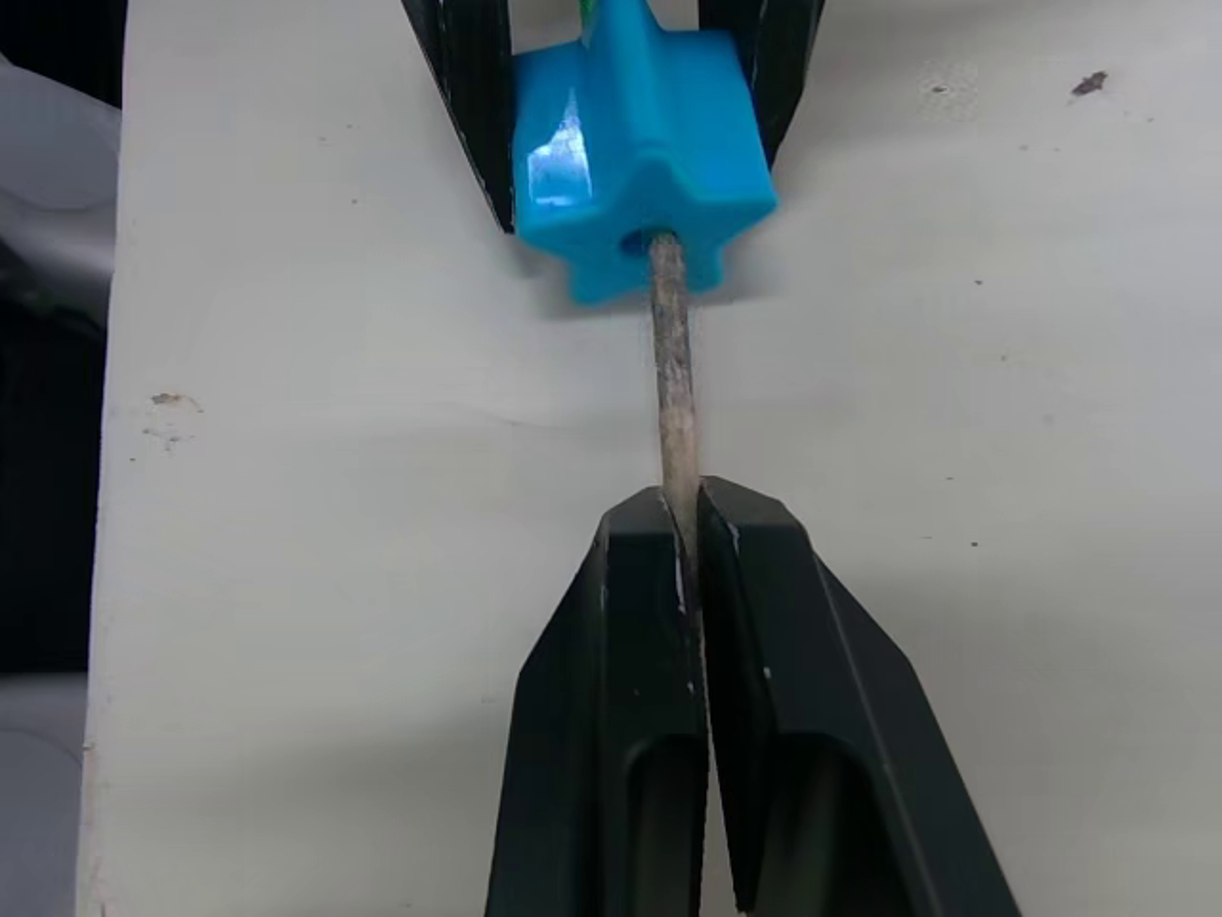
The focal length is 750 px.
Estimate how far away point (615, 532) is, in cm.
8.3
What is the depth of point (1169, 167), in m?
0.113
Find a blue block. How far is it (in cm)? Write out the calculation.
Location: (634, 138)
Endpoints: (514, 161), (756, 132)
Size in the image = sqrt((756 - 514)**2 + (161 - 132)**2) = 244 px
True size ~ 3.0 cm
Distance from the camera = focal length * true size / size in the image = 750 * 3.0 / 244 = 9.2 cm
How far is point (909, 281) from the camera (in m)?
0.107
